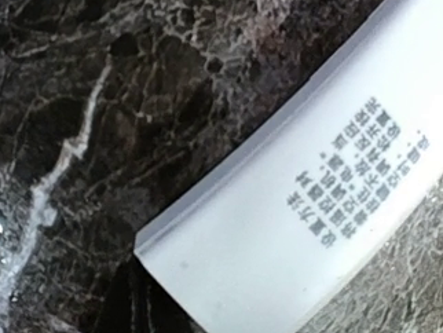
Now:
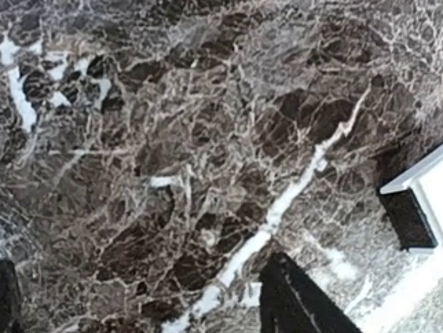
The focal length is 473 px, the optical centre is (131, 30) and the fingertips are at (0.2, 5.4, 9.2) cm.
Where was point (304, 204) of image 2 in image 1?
[38, 280]
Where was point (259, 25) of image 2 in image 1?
out of view
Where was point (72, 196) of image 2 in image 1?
out of view
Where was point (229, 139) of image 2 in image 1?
out of view
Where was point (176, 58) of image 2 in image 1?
out of view
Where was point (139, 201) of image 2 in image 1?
out of view
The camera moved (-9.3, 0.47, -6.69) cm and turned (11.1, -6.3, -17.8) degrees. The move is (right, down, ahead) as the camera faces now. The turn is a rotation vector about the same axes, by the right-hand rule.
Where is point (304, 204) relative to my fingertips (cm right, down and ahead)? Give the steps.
Match in image 1: (38, 280)
Lens distortion: too large to triangulate
Depth by eye ≈ 15.4 cm
Right of the camera ≈ 6.2 cm
Down from the camera ≈ 6.2 cm
From the fingertips = (right, down, depth) - fingertips = (6.2, 6.2, 15.4) - (0.2, 5.4, 9.2) = (6.0, 0.8, 6.2) cm
Between the fingers? no
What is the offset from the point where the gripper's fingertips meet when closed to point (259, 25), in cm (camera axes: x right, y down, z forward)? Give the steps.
Match in image 1: out of view, so can't triangulate
Depth by eye ≈ 18.3 cm
Right of the camera = (x - centre x) × depth / focal length = (259 - 131) × 18.3 / 473 = 5.0 cm
Down from the camera = (y - centre y) × depth / focal length = (25 - 30) × 18.3 / 473 = -0.2 cm
From the fingertips = (right, down, depth) - fingertips = (5.0, -0.2, 18.3) - (0.2, 5.4, 9.2) = (4.8, -5.6, 9.1) cm
Between the fingers? no
